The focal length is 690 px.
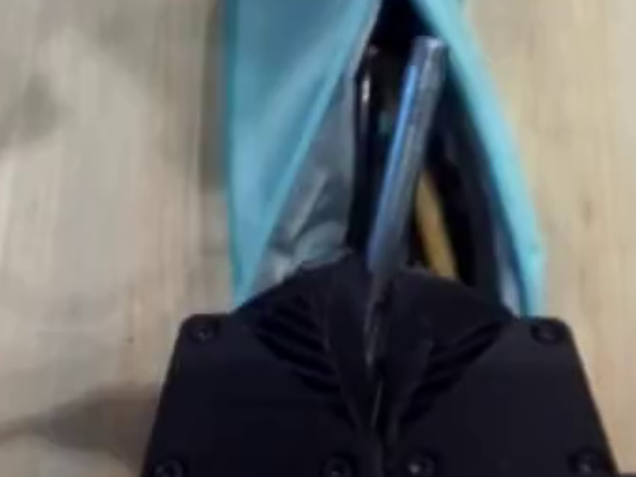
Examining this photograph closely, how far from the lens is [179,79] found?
0.934ft

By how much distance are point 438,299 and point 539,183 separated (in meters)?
0.15

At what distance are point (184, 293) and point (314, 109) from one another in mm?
103

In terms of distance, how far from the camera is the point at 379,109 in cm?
21.0

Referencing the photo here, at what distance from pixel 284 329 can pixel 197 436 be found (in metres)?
0.04

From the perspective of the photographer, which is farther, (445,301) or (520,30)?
(520,30)

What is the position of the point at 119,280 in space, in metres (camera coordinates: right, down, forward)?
(-0.075, 0.016, 0.267)

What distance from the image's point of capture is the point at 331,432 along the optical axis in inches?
5.24

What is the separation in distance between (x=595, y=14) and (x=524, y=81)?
0.06m

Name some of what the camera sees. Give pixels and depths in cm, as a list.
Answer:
- silver-grey pen (402, 124): 19.8 cm
- open bag (278, 124): 22.4 cm

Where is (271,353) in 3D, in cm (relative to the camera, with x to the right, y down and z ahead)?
(-1.0, 2.6, 15.8)

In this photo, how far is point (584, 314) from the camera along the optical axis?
0.29m

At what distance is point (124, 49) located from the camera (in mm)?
283

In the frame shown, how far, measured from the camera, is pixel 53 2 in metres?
0.28

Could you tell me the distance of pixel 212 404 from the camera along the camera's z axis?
144 millimetres

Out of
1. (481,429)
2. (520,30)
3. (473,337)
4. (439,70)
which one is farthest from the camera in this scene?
(520,30)

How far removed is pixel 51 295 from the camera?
26.3 cm
